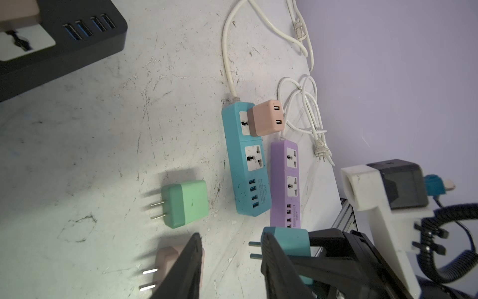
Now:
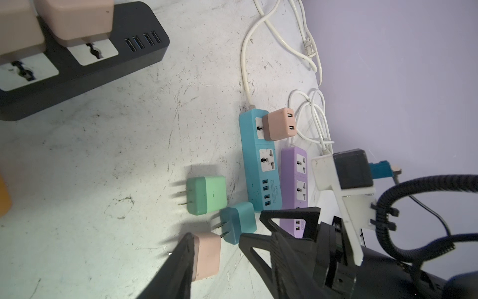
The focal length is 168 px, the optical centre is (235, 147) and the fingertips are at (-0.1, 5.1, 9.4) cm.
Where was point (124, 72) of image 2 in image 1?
[72, 67]
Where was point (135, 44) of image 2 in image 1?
[80, 30]
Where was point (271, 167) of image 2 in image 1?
[259, 164]
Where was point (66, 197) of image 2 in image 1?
[4, 226]
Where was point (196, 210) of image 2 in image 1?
[172, 222]
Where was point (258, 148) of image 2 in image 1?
[243, 146]
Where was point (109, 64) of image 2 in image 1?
[44, 57]
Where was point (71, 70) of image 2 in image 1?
out of view
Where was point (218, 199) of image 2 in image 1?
[198, 208]
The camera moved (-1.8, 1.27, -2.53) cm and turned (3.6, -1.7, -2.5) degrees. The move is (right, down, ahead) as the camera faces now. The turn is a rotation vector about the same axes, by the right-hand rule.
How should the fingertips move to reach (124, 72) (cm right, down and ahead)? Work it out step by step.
Same point in image 1: (72, 67)
Lens distortion: small
Corrected for the turn = (72, 67) rotated by (-3.6, 1.7, 2.5) degrees = (89, 75)
Disparity in x = 89 - 124 = -35 px
Pixels from centre = 89 - 235 = -146 px
Depth = (focal length × move right - pixels from centre × move ahead) / disparity = (168 × (-1.8) - (-146) × (-2.53)) / (-35) = (-302.4 - 369.38) / (-35) = -671.78 / (-35) = 19.2 cm
Right of the camera ≈ -12.7 cm
Down from the camera ≈ -7.9 cm
Offset = (right, down, depth) - fingertips = (-12.7, -7.9, 19.2) - (-0.1, 5.1, 9.4) = (-12.6, -13.0, 9.8) cm
If I closed now, would that point be between the fingertips? no
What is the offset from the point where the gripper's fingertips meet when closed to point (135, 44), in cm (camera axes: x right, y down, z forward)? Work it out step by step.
Same point in image 1: (80, 30)
Lens distortion: small
Corrected for the turn = (80, 30) rotated by (-3.6, 1.7, 2.5) degrees = (100, 42)
Disparity in x = 100 - 135 = -35 px
Pixels from centre = 100 - 235 = -135 px
Depth = (focal length × move right - pixels from centre × move ahead) / disparity = (168 × (-1.8) - (-135) × (-2.53)) / (-35) = (-302.4 - 341.55) / (-35) = -643.95 / (-35) = 18.4 cm
Right of the camera ≈ -10.9 cm
Down from the camera ≈ -10.5 cm
Offset = (right, down, depth) - fingertips = (-10.9, -10.5, 18.4) - (-0.1, 5.1, 9.4) = (-10.8, -15.6, 9.0) cm
If I closed now, would that point be between the fingertips? no
